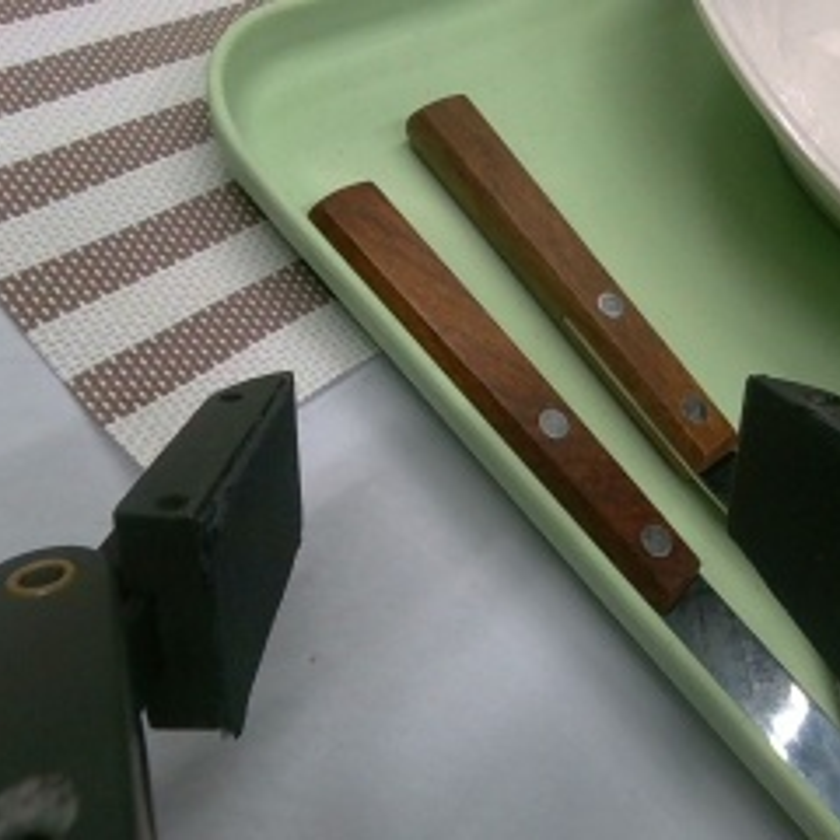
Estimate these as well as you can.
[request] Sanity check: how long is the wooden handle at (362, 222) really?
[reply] I'd put the wooden handle at (362, 222) at 3.8 inches.
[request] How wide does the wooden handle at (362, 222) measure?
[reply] Just about 0.5 inches.
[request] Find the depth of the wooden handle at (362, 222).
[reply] Maybe 5.7 inches.
